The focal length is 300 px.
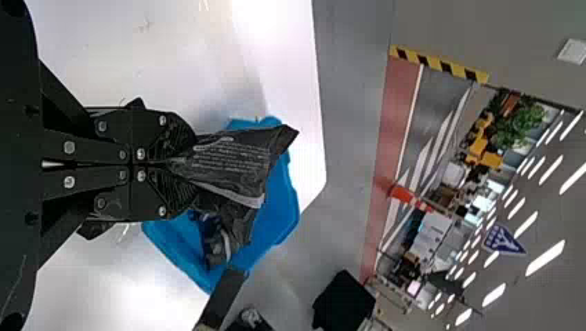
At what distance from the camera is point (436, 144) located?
5702 mm

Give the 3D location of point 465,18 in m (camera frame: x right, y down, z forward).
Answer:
(1.165, -0.994, 2.011)

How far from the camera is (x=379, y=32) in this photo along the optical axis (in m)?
2.30

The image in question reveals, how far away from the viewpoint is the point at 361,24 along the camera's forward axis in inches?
81.24

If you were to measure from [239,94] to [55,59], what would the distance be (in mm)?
232

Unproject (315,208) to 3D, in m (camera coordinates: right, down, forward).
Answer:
(0.221, 0.441, 2.957)

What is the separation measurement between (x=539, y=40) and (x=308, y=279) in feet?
10.78

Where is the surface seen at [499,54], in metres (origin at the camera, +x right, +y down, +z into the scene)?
(1.394, -0.746, 2.002)

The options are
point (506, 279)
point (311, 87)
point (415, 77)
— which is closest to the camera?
point (311, 87)

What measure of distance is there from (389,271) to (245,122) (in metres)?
7.76

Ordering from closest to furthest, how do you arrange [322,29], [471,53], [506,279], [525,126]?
[322,29] → [471,53] → [506,279] → [525,126]

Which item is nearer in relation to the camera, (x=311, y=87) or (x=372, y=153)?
(x=311, y=87)

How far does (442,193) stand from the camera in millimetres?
7828

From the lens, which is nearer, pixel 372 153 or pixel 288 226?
pixel 288 226

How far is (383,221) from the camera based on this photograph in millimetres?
5499

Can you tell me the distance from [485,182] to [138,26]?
9.20 m

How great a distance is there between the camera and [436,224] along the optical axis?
6.89 meters

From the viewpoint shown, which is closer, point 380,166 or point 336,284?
point 380,166

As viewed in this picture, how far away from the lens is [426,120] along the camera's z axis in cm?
450.4

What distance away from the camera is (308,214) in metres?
2.88

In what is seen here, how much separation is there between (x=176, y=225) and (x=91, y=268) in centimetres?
12.0

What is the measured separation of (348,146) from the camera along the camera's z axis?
2.86 meters

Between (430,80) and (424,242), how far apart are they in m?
4.56
